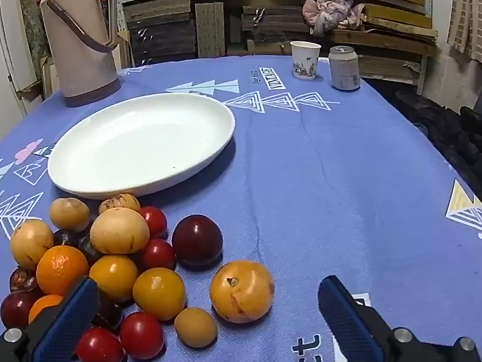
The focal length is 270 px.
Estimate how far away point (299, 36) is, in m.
1.221
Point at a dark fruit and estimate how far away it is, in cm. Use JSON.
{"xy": [197, 239], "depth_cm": 20.0}
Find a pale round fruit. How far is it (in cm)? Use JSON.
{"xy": [120, 230], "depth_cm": 18.8}
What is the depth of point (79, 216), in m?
0.239
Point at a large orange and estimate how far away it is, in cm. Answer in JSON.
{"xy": [62, 264], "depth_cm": 18.0}
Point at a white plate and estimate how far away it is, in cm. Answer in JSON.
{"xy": [144, 144], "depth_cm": 36.7}
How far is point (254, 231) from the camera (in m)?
0.237
